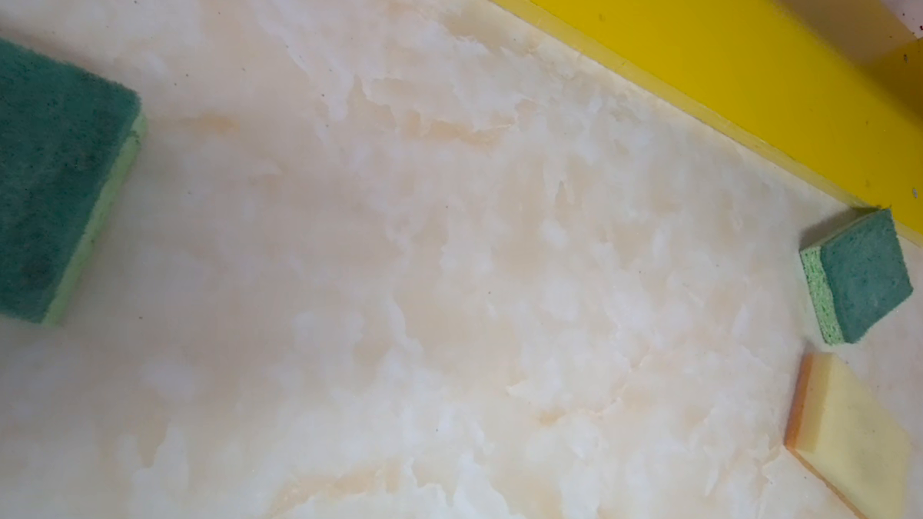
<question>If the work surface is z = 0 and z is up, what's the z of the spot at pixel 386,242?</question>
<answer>0.0 centimeters.</answer>
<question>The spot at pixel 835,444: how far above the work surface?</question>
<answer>2.0 centimeters.</answer>
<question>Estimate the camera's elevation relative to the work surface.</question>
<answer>20.5 centimeters.</answer>
